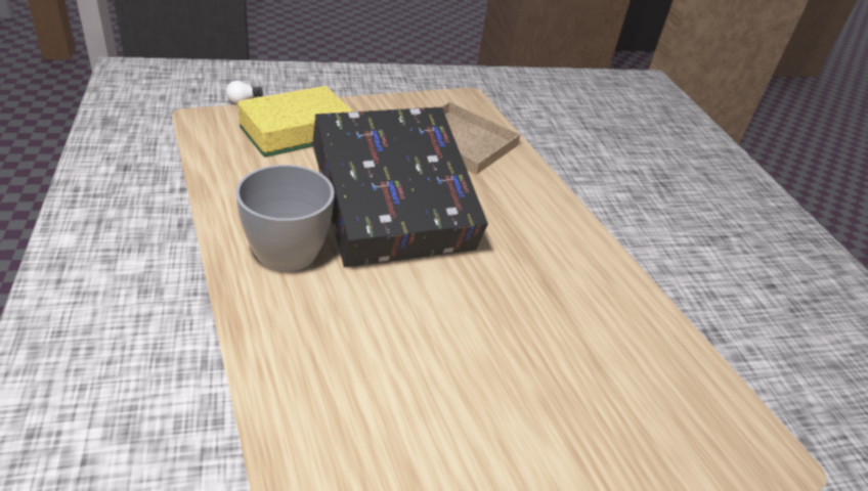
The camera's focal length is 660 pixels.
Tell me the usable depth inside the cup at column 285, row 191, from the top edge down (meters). 0.07
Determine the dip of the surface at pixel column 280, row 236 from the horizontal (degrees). 85
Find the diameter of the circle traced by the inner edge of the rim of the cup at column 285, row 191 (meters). 0.08
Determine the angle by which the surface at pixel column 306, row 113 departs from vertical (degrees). 90
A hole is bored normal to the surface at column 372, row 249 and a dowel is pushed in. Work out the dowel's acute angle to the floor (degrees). 16
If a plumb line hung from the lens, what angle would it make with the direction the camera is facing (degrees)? 51
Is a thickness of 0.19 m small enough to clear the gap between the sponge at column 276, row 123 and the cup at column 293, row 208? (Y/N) N
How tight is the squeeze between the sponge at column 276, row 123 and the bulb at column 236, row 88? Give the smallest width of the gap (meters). 0.04
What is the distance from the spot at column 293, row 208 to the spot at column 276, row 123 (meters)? 0.15
